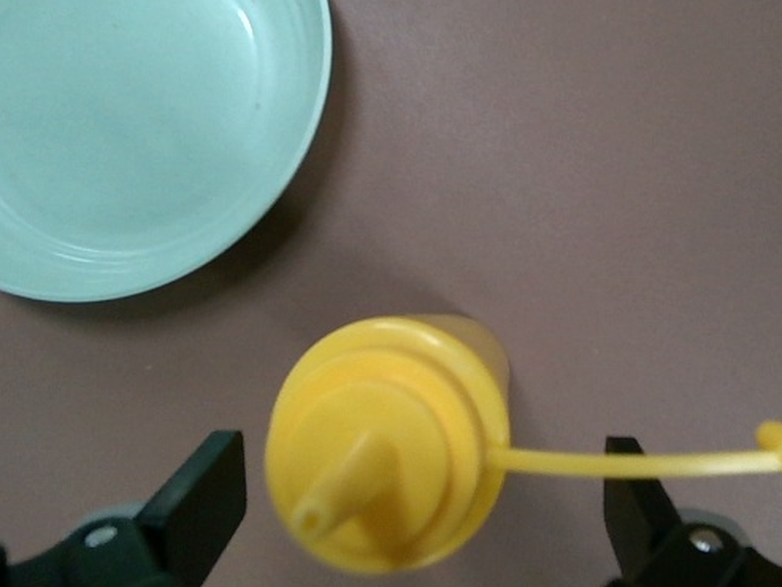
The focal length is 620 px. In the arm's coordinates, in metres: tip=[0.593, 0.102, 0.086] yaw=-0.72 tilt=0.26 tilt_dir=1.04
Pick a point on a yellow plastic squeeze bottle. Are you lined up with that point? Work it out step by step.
Yellow plastic squeeze bottle: at (391, 454)
Where the gripper would land: (429, 449)
Offset right in the image: about -0.001 m
Offset up in the image: about 0.013 m
Image right, in the arm's axes = (cos(yaw), sin(yaw)) = (cos(-0.72), sin(-0.72)) = (0.752, -0.659)
Image up, in the arm's axes = (-sin(yaw), cos(yaw)) = (0.659, 0.752)
Move = offset right * image right + offset up * image up = -0.001 * (0.752, -0.659) + 0.013 * (0.659, 0.752) = (0.008, 0.010) m
Goal = tip + move = (0.593, 0.102) + (0.008, 0.010) = (0.601, 0.112) m
Distance to move = sqrt(0.008^2 + 0.010^2) = 0.013 m
Lined up (within 0.02 m)? 0.013 < 0.02, so yes
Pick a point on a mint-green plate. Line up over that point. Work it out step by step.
Mint-green plate: at (146, 34)
Where the gripper would land: (429, 449)
Offset right in the image: about -0.137 m
Offset up in the image: about 0.163 m
Image right, in the arm's axes = (cos(yaw), sin(yaw)) = (cos(-0.72), sin(-0.72)) = (0.752, -0.659)
Image up, in the arm's axes = (-sin(yaw), cos(yaw)) = (0.659, 0.752)
Move = offset right * image right + offset up * image up = -0.137 * (0.752, -0.659) + 0.163 * (0.659, 0.752) = (0.004, 0.213) m
Goal = tip + move = (0.593, 0.102) + (0.004, 0.213) = (0.597, 0.315) m
Distance to move = sqrt(0.004^2 + 0.213^2) = 0.213 m
Already lined up (within 0.02 m)? 0.213 >= 0.02, so no
